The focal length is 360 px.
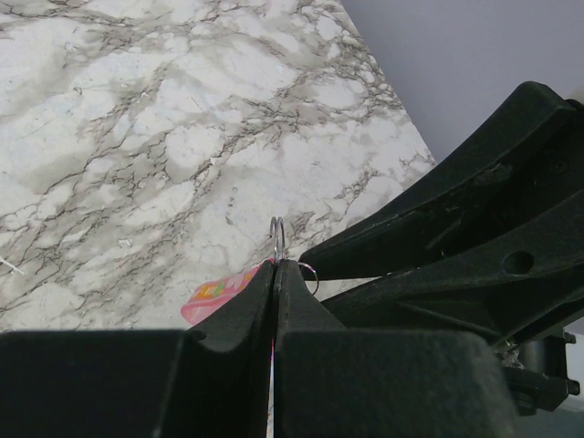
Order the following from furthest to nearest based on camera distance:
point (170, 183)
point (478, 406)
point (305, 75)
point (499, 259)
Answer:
point (305, 75) > point (170, 183) > point (499, 259) > point (478, 406)

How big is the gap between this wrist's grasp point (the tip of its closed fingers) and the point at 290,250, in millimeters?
242

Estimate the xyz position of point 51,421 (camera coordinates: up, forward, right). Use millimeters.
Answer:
(-16, 28, -20)

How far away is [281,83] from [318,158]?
10.8 centimetres

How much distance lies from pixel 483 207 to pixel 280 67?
0.383m

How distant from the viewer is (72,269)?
10.82 inches

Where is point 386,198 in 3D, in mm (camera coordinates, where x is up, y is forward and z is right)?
(36, 506, 129)

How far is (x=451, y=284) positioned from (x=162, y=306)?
0.812ft

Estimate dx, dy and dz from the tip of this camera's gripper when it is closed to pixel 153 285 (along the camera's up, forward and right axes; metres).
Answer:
(-0.034, 0.155, -0.113)

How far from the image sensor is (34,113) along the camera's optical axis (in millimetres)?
292

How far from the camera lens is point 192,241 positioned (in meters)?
0.334

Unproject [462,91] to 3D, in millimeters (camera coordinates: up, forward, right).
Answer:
(212, 569, 268)

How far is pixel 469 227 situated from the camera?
0.542 ft

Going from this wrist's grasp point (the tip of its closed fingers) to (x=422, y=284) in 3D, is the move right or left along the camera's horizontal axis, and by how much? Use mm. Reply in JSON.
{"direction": "right", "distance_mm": 54}

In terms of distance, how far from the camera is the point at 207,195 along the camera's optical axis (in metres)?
0.356

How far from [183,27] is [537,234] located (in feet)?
1.367

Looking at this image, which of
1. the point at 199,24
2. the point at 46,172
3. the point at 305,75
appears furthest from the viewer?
the point at 305,75

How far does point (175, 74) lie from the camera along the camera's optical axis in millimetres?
377

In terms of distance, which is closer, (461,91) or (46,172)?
(46,172)

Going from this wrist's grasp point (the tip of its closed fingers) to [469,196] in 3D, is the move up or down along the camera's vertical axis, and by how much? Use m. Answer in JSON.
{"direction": "up", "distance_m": 0.030}

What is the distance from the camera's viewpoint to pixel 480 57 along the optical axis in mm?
533

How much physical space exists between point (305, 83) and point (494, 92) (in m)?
0.295

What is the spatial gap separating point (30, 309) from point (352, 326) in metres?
0.240

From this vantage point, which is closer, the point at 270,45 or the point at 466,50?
the point at 270,45

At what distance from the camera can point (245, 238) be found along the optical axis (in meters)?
0.365

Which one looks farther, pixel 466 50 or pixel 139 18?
pixel 466 50

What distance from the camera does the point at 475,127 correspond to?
1.892ft
